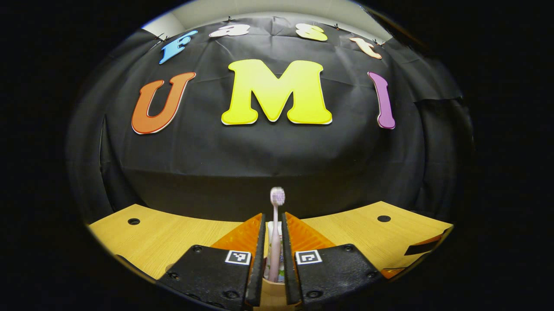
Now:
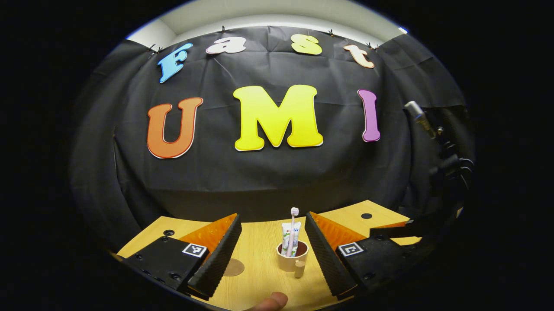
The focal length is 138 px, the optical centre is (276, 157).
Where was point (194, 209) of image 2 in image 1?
[167, 197]
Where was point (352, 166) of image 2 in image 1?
[367, 156]
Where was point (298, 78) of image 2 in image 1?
[302, 57]
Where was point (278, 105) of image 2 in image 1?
[277, 77]
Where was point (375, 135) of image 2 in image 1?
[390, 122]
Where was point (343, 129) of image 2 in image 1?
[356, 109]
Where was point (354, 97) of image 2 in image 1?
[365, 79]
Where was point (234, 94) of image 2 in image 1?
[230, 66]
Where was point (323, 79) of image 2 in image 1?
[329, 60]
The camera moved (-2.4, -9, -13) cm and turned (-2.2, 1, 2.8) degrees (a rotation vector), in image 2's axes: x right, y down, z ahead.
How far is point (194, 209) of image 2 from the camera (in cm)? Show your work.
Same point in image 1: (167, 197)
Lens distortion: too large to triangulate
Depth by eye ≈ 47.1 cm
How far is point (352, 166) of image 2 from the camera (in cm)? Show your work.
Same point in image 1: (367, 156)
Lens distortion: too large to triangulate
Depth by eye ≈ 58.0 cm
